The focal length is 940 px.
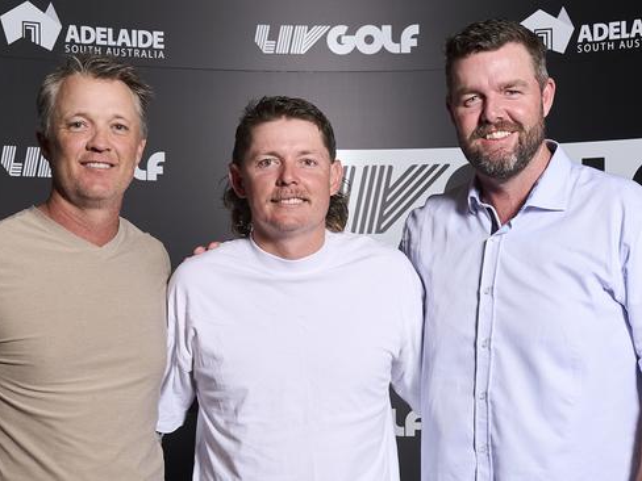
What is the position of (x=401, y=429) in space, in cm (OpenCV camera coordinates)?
(27, 63, 314)

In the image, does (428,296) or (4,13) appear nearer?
(428,296)

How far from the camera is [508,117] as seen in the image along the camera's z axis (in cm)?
177

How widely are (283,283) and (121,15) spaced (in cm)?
159

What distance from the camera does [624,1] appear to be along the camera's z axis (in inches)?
118

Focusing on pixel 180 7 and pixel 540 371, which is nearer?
pixel 540 371

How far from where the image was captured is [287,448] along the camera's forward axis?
1.71 metres

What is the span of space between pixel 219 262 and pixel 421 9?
5.29ft

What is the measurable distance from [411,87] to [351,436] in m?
1.70

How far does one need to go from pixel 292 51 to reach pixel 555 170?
157 cm

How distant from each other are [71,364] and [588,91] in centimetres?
202

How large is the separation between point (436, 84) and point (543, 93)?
1.32 meters

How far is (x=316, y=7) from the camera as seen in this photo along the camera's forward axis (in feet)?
10.4

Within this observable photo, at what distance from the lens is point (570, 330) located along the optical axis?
1.69 metres

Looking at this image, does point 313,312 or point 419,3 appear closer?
point 313,312

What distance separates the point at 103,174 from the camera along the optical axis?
5.66 feet

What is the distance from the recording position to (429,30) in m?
3.15

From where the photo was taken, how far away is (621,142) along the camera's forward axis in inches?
118

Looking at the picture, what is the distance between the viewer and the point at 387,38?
10.4ft

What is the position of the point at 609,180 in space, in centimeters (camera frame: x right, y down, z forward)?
(53, -11, 173)

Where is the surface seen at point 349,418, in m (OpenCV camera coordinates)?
(0.05, 0.33, 1.75)
